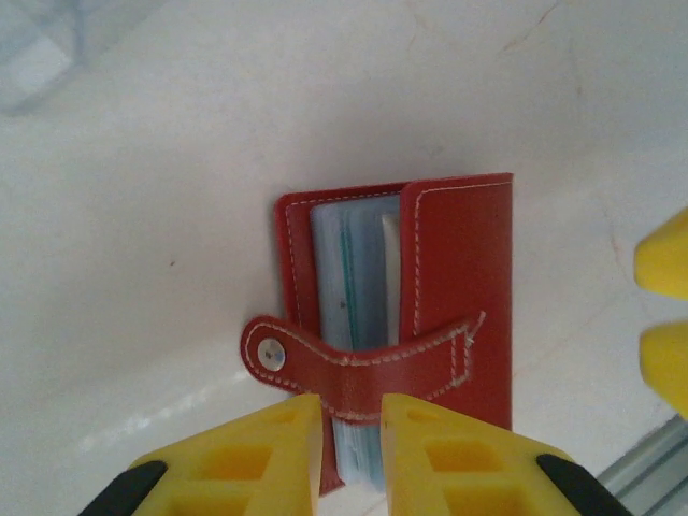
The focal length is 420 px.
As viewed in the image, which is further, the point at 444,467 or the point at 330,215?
the point at 330,215

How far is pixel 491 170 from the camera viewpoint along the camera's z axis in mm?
163

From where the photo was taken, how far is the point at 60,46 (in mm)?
102

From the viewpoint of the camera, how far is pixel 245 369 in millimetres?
134

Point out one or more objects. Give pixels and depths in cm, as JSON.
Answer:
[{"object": "strap", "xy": [376, 360], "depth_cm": 11.0}]

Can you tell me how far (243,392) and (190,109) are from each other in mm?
87

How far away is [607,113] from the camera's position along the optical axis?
0.185 metres

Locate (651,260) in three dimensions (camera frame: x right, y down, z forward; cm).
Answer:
(9.3, 0.1, 12.7)

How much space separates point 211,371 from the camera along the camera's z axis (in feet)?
0.424

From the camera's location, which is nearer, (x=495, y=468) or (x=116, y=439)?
(x=495, y=468)

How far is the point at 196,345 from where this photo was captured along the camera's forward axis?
0.414 ft

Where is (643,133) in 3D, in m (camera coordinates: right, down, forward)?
(0.141, -0.058, 0.197)

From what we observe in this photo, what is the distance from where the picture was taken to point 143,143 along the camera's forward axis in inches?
4.44

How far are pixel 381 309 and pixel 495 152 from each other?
0.083m

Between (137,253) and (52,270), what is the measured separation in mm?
20

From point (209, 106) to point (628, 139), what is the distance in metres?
0.185

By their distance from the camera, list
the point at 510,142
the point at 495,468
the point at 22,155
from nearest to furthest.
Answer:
the point at 495,468 → the point at 22,155 → the point at 510,142

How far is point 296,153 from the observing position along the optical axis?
0.130 metres
